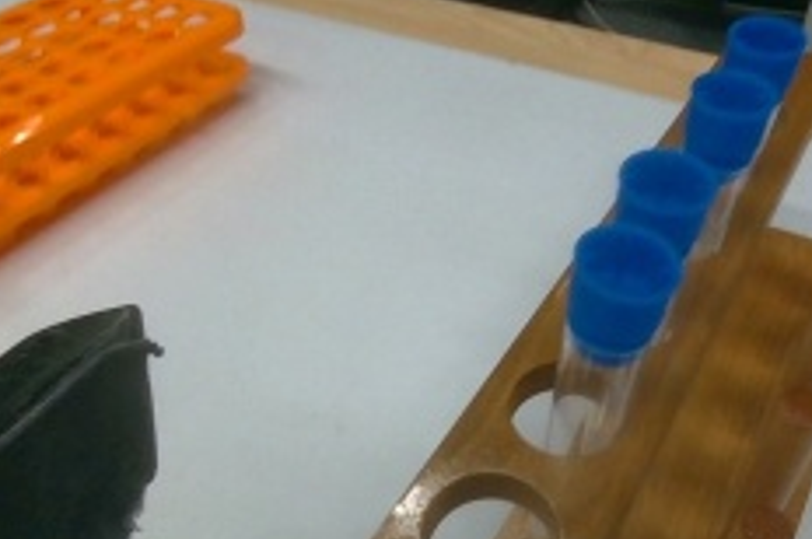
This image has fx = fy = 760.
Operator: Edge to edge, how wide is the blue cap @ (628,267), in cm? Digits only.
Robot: 1.4
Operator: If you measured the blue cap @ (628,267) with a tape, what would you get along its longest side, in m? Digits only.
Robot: 0.022
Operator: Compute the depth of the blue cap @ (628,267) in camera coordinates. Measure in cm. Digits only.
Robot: 11.9
